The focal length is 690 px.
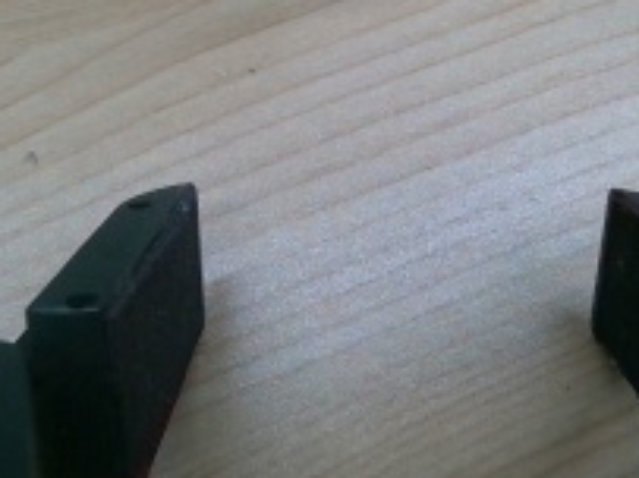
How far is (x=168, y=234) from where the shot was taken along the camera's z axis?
9.4cm

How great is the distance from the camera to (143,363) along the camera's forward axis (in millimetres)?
84

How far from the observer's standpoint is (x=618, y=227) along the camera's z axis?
0.417ft

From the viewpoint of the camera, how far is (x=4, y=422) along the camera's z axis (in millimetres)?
64

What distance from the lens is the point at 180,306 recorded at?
0.339 ft

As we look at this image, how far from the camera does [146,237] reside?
9.1 cm

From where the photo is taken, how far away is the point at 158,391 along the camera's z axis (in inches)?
3.60

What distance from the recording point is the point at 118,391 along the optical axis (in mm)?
77

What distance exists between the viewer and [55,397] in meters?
0.077
